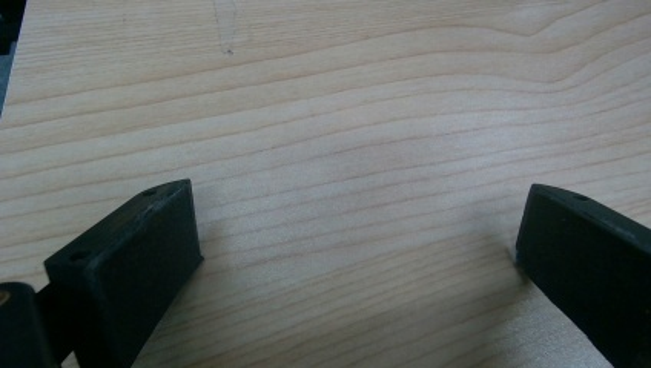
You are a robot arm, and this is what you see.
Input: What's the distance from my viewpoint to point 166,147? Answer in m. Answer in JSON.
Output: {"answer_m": 0.111}
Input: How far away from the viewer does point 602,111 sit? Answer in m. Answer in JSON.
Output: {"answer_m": 0.119}
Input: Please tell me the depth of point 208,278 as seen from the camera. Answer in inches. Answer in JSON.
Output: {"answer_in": 3.7}
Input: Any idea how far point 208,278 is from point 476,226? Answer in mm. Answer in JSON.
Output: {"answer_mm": 80}
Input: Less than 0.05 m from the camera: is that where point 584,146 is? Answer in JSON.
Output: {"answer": false}
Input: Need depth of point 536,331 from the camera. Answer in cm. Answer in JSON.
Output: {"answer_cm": 8.8}
